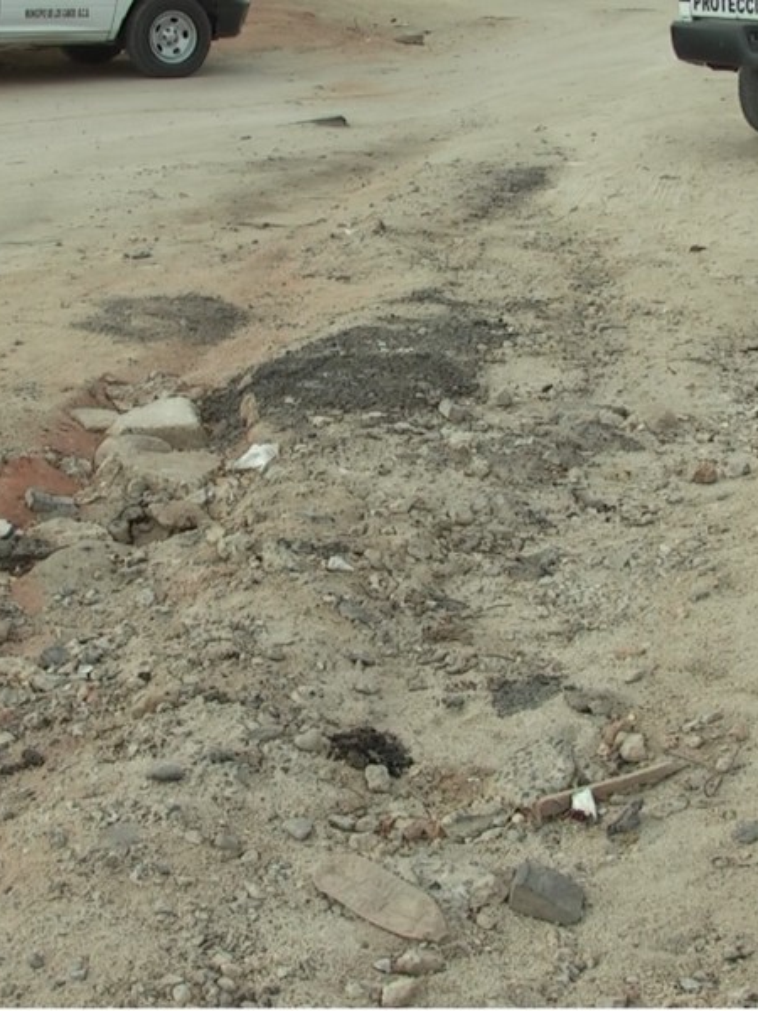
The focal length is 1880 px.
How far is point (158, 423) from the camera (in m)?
7.26
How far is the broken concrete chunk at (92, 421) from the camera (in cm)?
748.4
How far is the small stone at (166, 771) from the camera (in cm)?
477.0
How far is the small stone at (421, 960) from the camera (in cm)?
412.1
